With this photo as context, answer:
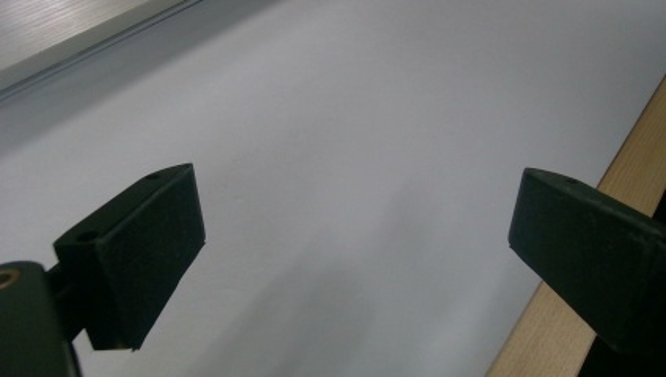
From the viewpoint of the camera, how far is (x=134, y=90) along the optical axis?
0.194 meters

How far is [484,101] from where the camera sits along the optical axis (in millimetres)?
199

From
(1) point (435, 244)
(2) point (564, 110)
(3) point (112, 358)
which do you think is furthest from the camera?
(2) point (564, 110)

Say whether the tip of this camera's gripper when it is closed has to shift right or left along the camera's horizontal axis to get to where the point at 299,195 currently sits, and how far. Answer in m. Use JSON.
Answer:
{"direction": "left", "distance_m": 0.026}

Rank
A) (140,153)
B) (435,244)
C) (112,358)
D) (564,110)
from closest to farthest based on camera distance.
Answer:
(112,358) < (435,244) < (140,153) < (564,110)

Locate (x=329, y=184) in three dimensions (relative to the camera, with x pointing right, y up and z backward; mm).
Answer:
(-2, 2, -164)

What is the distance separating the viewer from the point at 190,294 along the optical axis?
135mm

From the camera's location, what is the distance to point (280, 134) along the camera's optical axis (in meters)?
0.180

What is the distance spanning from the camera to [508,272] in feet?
0.473

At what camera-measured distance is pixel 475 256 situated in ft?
0.483

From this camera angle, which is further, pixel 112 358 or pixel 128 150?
pixel 128 150

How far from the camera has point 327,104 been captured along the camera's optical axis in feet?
0.633

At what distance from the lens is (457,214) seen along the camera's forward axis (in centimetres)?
15.8

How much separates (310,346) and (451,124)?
0.135 metres

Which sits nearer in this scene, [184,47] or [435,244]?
[435,244]

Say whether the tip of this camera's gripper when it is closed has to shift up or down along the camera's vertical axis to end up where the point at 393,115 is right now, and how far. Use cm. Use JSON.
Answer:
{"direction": "up", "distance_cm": 4.3}

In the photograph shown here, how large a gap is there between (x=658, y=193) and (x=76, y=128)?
30.0cm

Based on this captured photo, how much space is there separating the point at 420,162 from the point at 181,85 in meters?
0.142

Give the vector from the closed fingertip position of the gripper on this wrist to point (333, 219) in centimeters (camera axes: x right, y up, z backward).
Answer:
(-1.0, -1.2, -4.3)

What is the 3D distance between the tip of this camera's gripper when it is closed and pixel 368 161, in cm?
6.4

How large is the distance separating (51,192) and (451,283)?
184mm

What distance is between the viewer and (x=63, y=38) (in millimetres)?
193

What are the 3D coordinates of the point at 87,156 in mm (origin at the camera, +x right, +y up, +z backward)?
(-123, 16, -168)

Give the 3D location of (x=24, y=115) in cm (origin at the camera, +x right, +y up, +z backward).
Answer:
(-16.5, 3.9, -18.1)

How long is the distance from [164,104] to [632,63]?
29.5 centimetres

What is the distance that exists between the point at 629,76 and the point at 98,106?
32.1 centimetres

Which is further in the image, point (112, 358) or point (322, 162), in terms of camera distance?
point (322, 162)
